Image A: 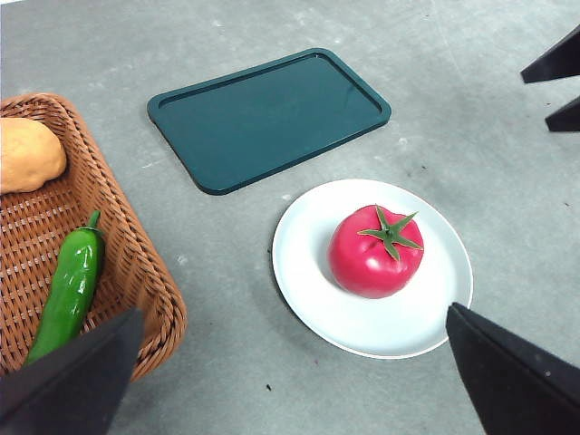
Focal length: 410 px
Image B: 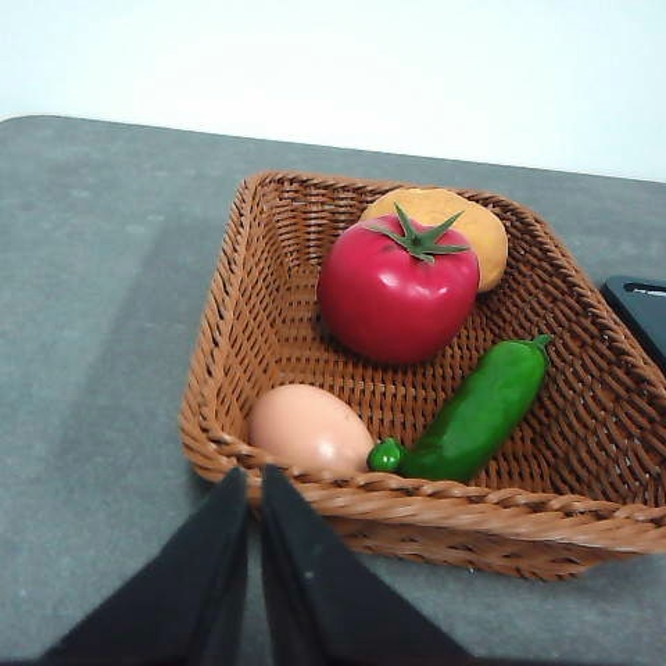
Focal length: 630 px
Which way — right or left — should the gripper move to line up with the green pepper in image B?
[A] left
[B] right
[B] right
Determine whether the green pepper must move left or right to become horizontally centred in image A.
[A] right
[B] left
[A] right
